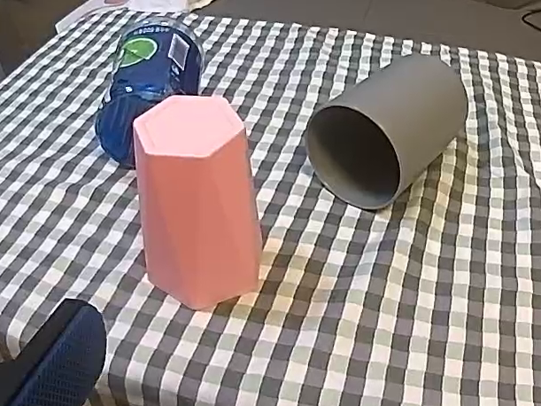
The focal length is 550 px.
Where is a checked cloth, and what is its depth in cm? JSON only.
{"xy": [386, 375], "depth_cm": 24.7}
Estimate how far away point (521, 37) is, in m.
1.031
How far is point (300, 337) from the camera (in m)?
0.261
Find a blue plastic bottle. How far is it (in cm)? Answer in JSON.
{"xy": [159, 55], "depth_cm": 35.4}
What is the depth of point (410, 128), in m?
0.314
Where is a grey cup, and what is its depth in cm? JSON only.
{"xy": [396, 127], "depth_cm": 30.7}
